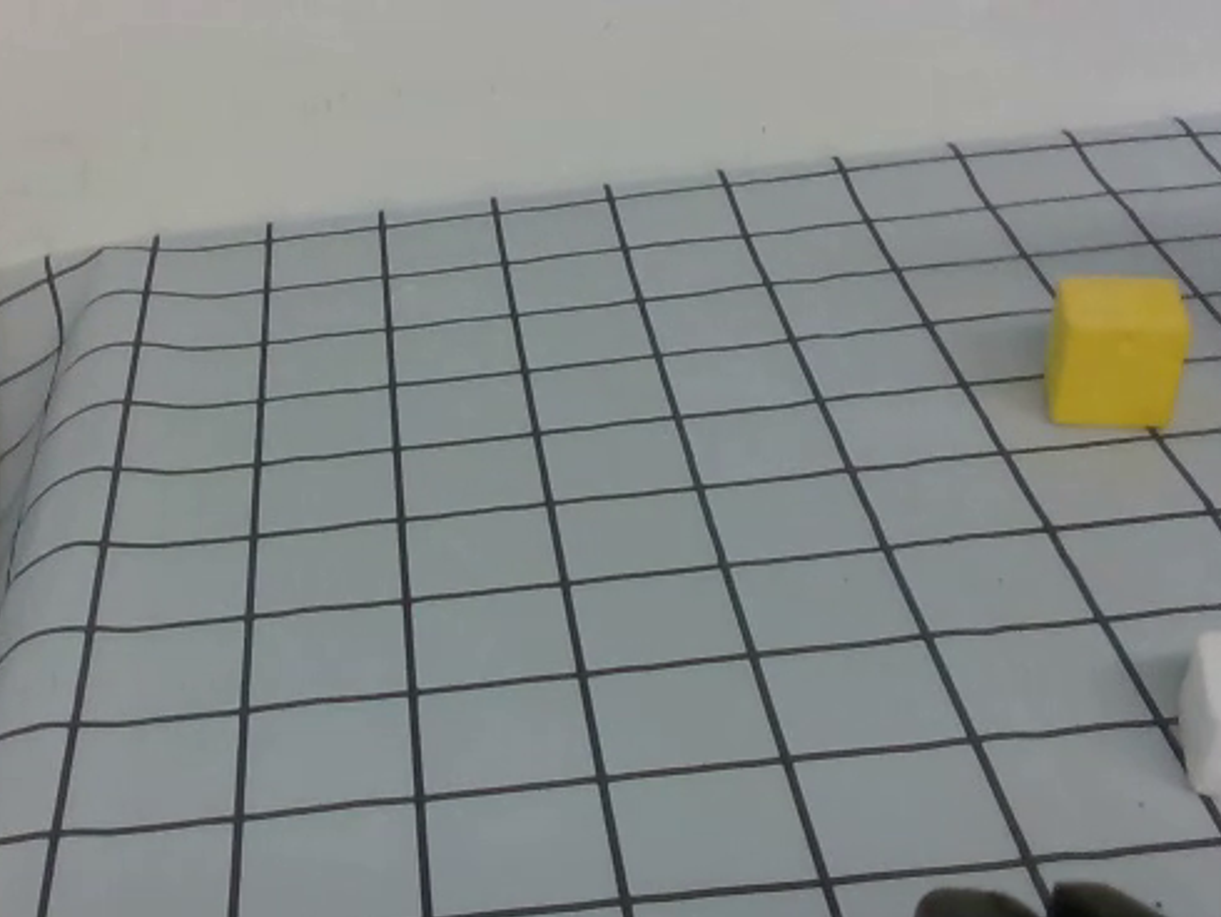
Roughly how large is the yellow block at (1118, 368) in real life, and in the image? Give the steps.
Physical span ≈ 4.9 cm
Endpoints: (1118, 277), (1118, 424)
Apparent span = 424 − 277 = 147 px
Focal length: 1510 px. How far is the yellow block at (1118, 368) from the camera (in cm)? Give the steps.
Depth = focal length × physical span / apparent span = 1510 × 4.9 / 147 = 50.3 cm
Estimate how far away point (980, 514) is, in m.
0.481
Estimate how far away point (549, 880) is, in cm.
38.6
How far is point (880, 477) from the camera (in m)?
0.501
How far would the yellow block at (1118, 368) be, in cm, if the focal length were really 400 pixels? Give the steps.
Depth = focal length × physical span / apparent span = 400 × 4.9 / 147 = 13.3 cm
